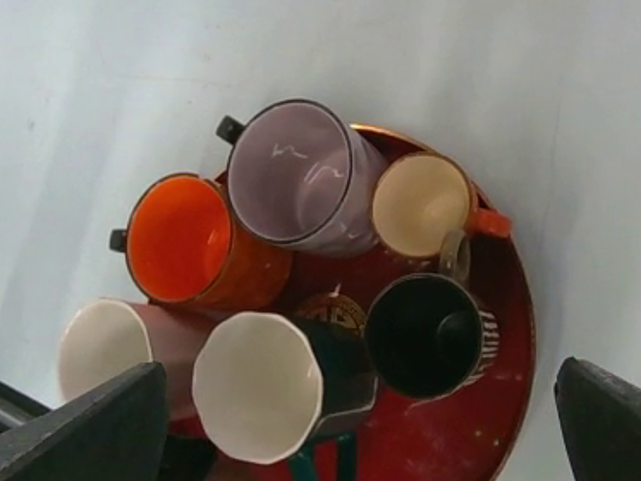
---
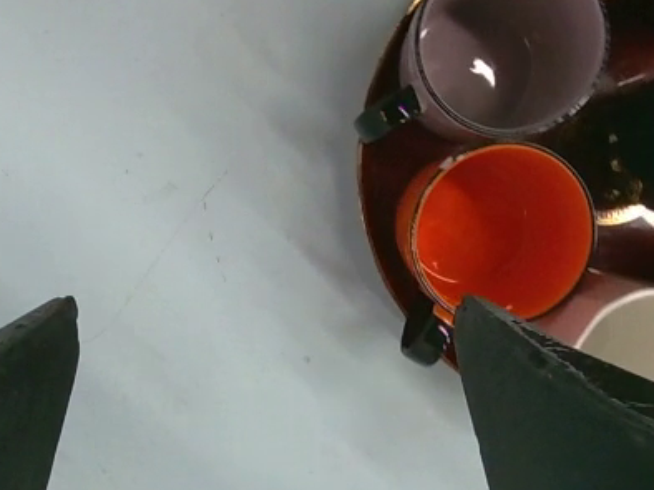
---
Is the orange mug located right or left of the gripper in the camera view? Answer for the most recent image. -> right
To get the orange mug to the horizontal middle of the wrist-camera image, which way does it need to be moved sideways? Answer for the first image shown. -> left
